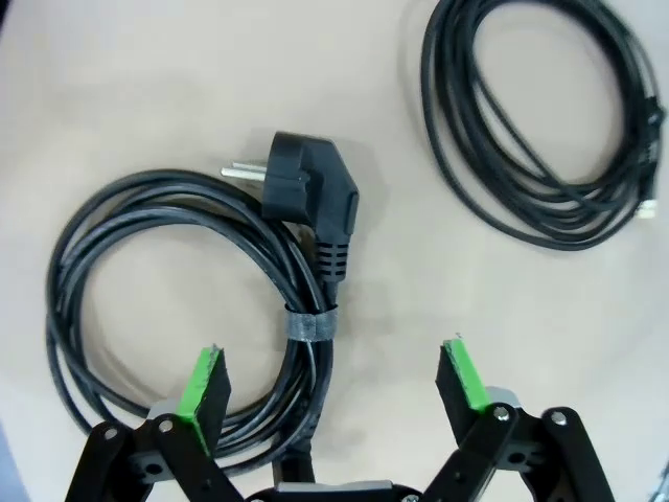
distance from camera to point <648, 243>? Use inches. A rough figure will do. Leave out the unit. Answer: 7
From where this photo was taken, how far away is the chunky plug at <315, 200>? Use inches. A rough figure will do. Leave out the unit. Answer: 6
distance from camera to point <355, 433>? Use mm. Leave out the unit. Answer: 190
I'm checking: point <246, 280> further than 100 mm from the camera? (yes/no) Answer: yes
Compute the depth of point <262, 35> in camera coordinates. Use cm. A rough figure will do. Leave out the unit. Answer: 16
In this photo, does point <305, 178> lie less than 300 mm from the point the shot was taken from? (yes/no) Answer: yes
